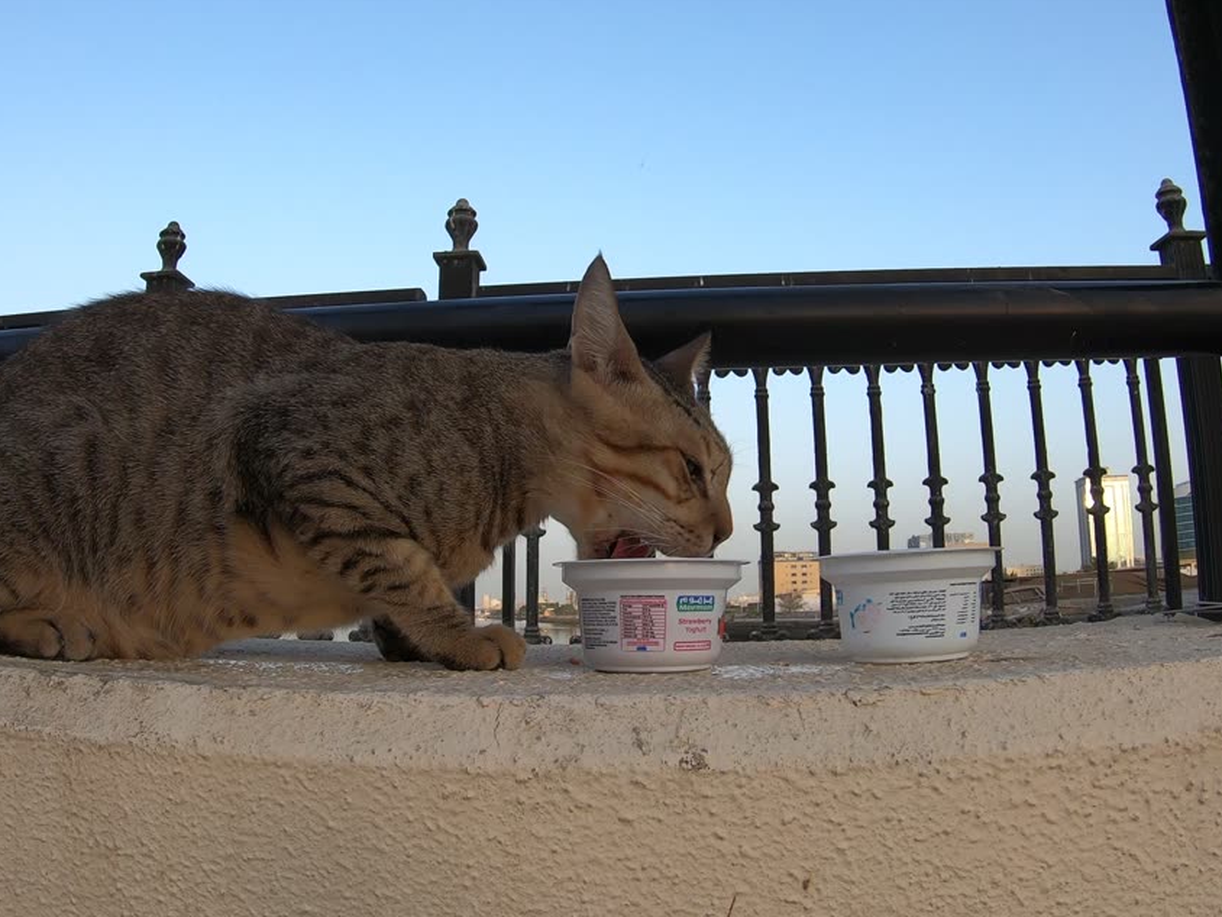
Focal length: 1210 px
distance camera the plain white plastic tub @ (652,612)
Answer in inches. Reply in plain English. 23.6 in from the camera.
